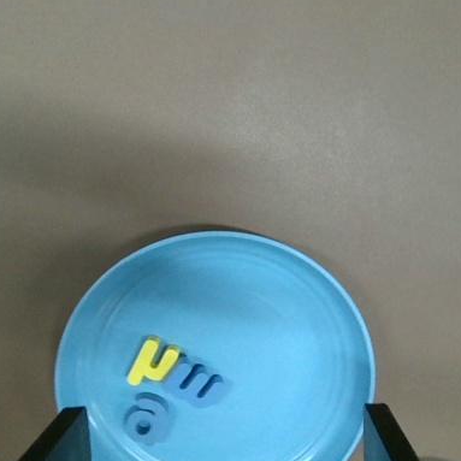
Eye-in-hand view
- Horizontal alignment with the yellow letter requires moving which way, left or right?
[A] right
[B] left
- [B]
- Give the straight-line distance between the blue plate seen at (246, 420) and the tool tip.
[A] 9.8 centimeters
[B] 16.1 centimeters
[C] 26.5 centimeters
- [B]
- how far forward along the tool axis is the yellow letter relative to the finger tips
[A] 19.8 centimeters
[B] 12.8 centimeters
- [B]
